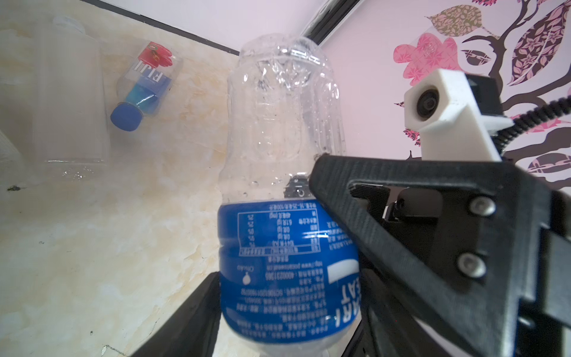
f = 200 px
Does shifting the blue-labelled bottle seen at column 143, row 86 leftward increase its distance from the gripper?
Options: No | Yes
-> Yes
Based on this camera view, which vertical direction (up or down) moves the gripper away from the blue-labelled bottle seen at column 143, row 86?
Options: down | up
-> down
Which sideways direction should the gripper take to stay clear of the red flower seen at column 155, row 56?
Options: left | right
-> right
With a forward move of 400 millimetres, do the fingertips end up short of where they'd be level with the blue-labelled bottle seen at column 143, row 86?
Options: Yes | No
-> No
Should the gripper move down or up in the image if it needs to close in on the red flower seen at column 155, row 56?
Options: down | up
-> up
